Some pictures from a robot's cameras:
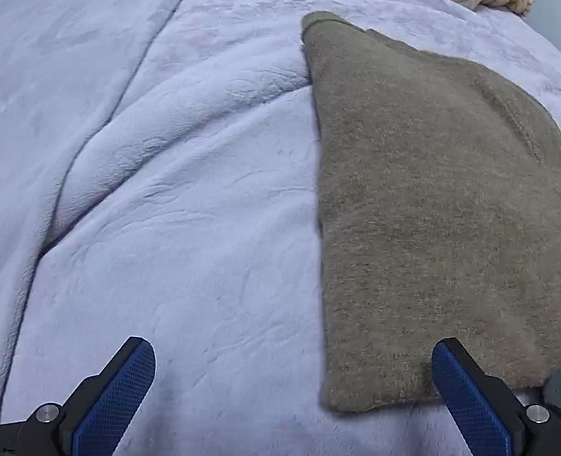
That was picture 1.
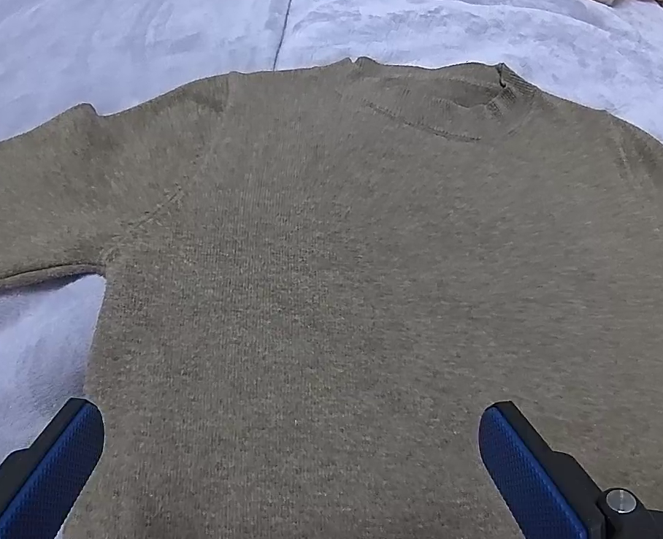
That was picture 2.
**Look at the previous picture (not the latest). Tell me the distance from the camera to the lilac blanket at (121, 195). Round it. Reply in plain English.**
Roughly 8 inches from the viewpoint.

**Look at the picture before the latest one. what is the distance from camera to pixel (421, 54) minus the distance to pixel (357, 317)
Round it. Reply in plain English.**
Depth difference is 5 inches.

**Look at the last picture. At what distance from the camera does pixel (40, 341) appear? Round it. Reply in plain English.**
Roughly 8 inches.

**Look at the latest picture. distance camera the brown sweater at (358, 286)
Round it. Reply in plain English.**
The depth is 9 inches.

